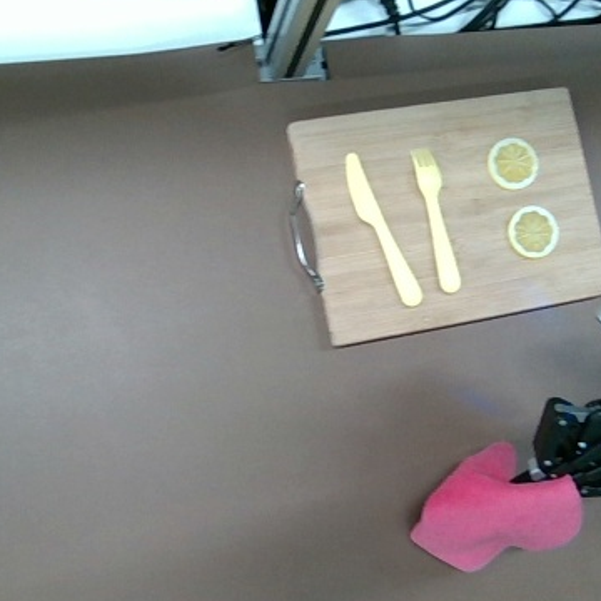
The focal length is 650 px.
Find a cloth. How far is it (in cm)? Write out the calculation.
Pixel: (493, 511)
Endpoints: (440, 482), (556, 547)
Size in pixels = sqrt((556 - 440)**2 + (547 - 482)**2) = 133 px
True size ~ 11.9 cm
Distance from the camera = focal length * true size / size in pixels = 650 * 11.9 / 133 = 58.2 cm
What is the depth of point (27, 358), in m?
0.636
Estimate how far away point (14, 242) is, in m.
0.638
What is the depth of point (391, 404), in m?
0.693
